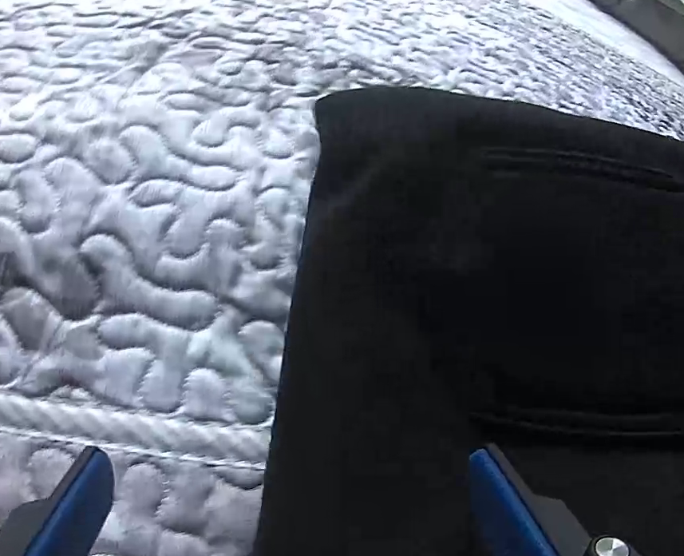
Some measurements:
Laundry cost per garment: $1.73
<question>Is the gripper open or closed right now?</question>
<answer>It's open.</answer>
<question>What's the distance from my viewpoint to the quilted bed seen at (10,187), in cm? Format: JSON</question>
<answer>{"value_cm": 18.1}</answer>
<question>If I'm looking through this camera, how far away is the point at (73,249), in cm? Format: JSON</question>
<answer>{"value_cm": 18.1}</answer>
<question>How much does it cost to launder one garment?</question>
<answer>It costs $1.73 per garment.</answer>
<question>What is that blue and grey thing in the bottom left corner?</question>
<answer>It's one of the gripper's fingers.</answer>
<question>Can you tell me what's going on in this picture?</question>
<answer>A gripper with blue-tipped fingers is held over a piece of black fabric lying on a pale quilted cover.</answer>
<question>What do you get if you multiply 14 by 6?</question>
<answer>14 times 6 is 84.</answer>
<question>If you measured from the camera, would the point at (126,193) or the black pants seen at (553,347) be closer? Format: JSON</question>
<answer>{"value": "black pants seen at (553,347)"}</answer>
